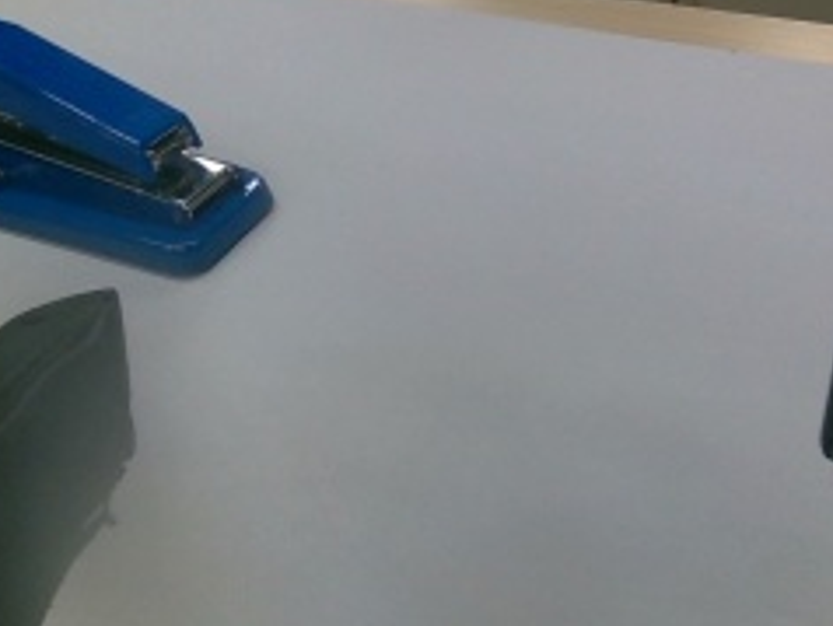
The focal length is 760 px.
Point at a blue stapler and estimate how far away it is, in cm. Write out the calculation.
Position in the image: (61, 159)
Edge pixels: (41, 237), (97, 68)
Apparent span = √((97 - 41)² + (237 - 68)²) = 178 px
Physical span ≈ 5.8 cm
Distance from the camera = focal length · physical span / apparent span = 760 · 5.8 / 178 = 24.8 cm
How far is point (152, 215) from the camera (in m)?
0.24
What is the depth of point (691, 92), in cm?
31.5
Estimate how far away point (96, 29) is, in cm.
39.1
